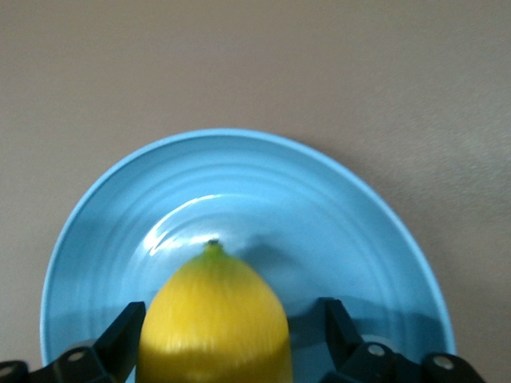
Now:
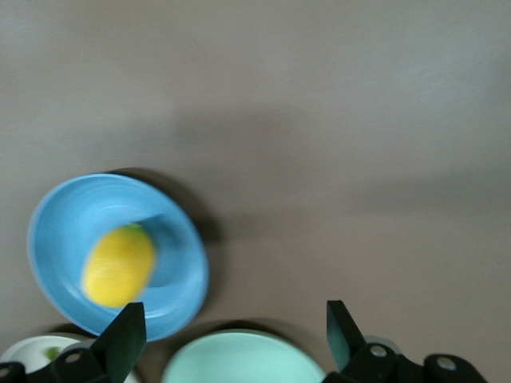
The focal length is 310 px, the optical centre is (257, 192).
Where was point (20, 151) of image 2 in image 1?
[63, 128]
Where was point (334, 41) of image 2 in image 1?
out of view
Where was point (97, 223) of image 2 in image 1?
[172, 260]
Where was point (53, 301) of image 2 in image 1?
out of view
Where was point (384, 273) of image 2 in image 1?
out of view
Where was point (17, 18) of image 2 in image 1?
out of view
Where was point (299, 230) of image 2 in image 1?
out of view
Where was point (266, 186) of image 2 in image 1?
out of view
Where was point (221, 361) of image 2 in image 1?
out of view
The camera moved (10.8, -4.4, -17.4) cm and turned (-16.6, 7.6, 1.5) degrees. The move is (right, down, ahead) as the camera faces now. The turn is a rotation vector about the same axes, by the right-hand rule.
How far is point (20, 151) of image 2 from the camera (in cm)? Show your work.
Same point in image 1: (63, 128)
Lens distortion: small
With the camera's turn undone = (63, 128) rotated by (16.6, -7.6, -1.5) degrees = (-32, 19)
Parallax in y = 19 - 151 = -132 px
Pixels from centre = 19 - 192 = -173 px
Depth = (focal length · move down - pixels from centre · move ahead) / parallax = (310 · (-4.4) - (-173) · (-17.4)) / (-132) = (-1364 - 3010.2) / (-132) = -4374.2 / (-132) = 33.1 cm
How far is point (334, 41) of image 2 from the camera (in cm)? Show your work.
Same point in image 1: out of view, so can't triangulate
Depth by eye ≈ 26.4 cm
